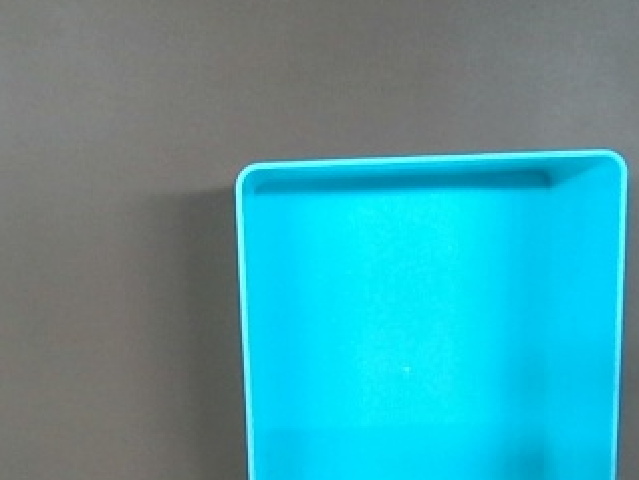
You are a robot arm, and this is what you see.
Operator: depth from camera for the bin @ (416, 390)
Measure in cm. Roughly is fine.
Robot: around 60 cm
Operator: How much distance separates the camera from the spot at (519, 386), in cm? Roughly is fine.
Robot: around 61 cm
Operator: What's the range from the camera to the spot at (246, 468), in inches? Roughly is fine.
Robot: around 23 in
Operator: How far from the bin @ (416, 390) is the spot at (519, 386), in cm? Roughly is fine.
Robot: around 8 cm
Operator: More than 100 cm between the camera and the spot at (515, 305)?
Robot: no
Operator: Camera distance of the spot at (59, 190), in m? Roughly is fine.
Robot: around 0.57 m
